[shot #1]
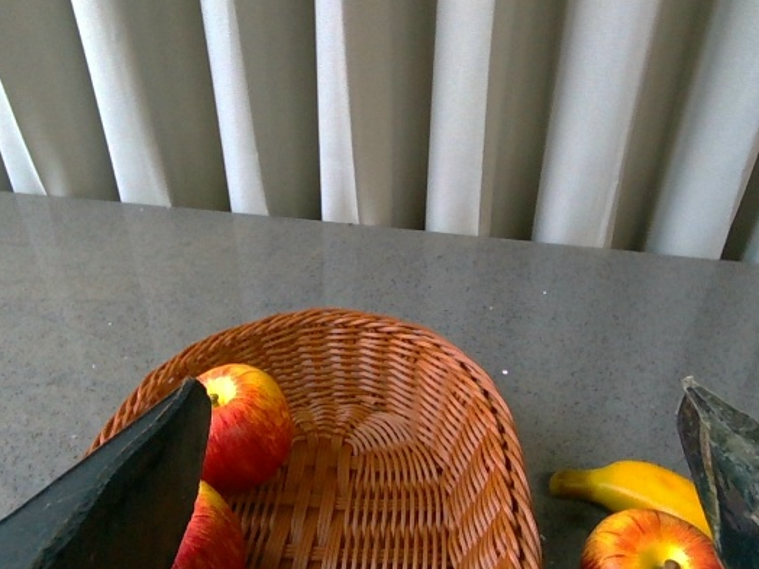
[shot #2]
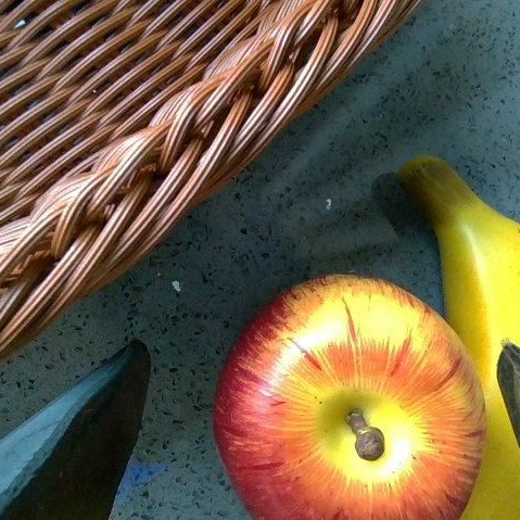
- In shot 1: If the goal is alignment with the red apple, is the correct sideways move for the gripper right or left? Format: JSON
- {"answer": "left"}
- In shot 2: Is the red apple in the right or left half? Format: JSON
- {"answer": "right"}
